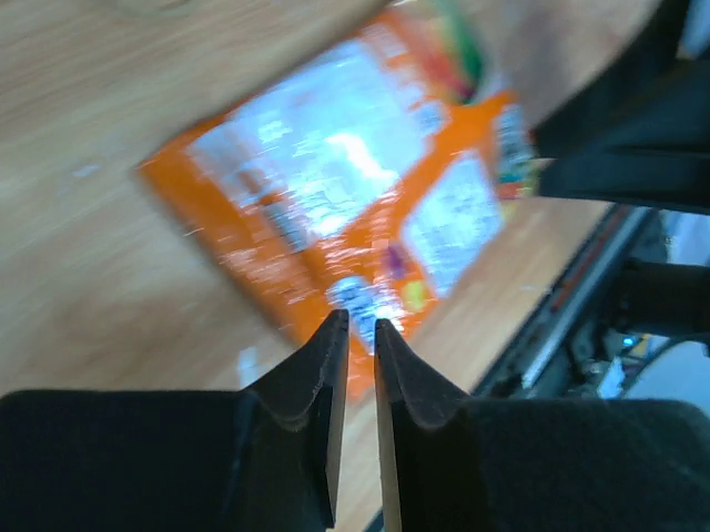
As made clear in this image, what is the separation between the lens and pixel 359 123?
0.17m

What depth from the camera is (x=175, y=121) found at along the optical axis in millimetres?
156

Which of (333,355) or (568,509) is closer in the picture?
(568,509)

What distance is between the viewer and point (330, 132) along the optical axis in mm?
168

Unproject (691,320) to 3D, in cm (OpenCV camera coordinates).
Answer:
(25.4, 3.9, 32.9)

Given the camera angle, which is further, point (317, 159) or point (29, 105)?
point (317, 159)

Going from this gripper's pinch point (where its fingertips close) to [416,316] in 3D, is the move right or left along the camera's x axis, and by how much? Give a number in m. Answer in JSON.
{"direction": "right", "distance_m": 0.027}

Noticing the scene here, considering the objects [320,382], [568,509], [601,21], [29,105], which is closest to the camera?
[568,509]

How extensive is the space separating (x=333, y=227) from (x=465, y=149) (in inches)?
3.17

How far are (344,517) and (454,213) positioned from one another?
0.532ft

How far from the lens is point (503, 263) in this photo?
28.5 centimetres

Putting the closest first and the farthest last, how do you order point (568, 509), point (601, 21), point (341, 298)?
1. point (568, 509)
2. point (341, 298)
3. point (601, 21)

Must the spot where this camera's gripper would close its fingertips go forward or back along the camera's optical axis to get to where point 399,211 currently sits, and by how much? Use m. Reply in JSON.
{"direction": "forward", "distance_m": 0.041}

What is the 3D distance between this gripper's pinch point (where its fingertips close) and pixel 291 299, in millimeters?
38

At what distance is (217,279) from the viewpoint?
0.556 feet

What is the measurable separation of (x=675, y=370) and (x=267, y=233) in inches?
21.75

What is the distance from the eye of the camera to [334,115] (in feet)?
0.55

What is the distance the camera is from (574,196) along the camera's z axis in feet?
0.67

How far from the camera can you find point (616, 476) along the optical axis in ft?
0.10

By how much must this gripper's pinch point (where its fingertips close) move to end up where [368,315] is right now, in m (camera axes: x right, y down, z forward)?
(0.004, 0.002, 0.044)

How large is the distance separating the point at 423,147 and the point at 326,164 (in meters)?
0.05

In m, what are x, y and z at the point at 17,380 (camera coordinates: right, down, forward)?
(-0.107, 0.034, 0.133)

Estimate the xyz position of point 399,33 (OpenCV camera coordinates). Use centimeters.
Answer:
(1.6, -9.9, 18.0)

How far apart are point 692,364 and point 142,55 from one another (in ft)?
2.20

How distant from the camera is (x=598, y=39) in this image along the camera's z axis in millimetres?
345

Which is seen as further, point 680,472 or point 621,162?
point 621,162
